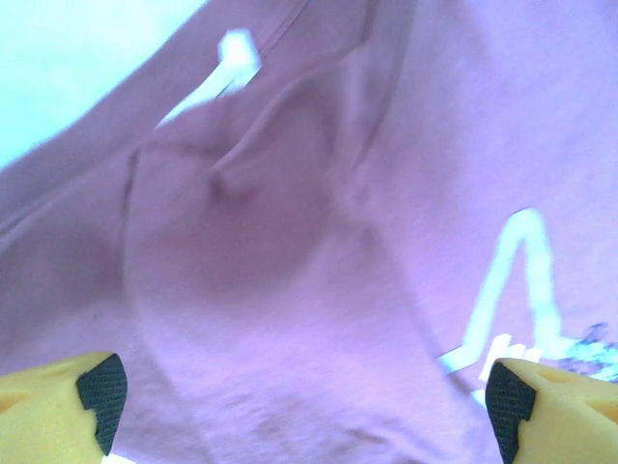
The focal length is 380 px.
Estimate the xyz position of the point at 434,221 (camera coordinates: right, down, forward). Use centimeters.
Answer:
(5.7, -0.6, 16.5)

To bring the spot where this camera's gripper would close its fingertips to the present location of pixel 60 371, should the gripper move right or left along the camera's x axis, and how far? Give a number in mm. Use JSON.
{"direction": "left", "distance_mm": 52}

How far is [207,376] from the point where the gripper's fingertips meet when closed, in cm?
5.8

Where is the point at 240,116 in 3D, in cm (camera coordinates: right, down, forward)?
(-2.1, -4.0, 12.9)

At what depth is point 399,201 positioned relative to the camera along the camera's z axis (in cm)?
15.7

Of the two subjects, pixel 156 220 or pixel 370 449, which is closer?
pixel 156 220

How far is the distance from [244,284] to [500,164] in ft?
0.42

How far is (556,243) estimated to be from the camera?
0.644 feet

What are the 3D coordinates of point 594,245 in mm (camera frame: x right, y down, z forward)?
(162, 5, 208)

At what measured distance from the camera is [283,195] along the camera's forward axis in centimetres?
13.8

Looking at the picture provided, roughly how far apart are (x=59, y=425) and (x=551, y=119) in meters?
0.22

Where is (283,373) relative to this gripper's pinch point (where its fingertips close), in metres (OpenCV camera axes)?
(-0.008, 0.019, 0.054)

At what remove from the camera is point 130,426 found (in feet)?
0.42

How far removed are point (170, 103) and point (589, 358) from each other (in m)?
0.26

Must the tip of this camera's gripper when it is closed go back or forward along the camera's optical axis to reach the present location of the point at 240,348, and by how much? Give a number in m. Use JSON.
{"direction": "forward", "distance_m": 0.046}

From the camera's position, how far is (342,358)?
0.513 feet

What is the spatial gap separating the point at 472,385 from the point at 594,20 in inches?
7.46

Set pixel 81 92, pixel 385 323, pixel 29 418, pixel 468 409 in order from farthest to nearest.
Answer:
pixel 468 409 > pixel 385 323 > pixel 81 92 > pixel 29 418

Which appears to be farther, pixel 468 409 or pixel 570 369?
pixel 570 369

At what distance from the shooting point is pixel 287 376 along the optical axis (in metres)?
0.15

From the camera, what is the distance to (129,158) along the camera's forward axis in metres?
0.12

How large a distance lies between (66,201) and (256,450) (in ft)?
0.37

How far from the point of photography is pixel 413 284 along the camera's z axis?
0.17 metres

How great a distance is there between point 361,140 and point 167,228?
79 millimetres

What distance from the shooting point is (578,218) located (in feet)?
0.66

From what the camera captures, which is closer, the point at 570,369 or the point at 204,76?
the point at 204,76

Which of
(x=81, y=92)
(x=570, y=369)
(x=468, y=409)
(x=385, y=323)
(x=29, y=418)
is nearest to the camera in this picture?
(x=29, y=418)
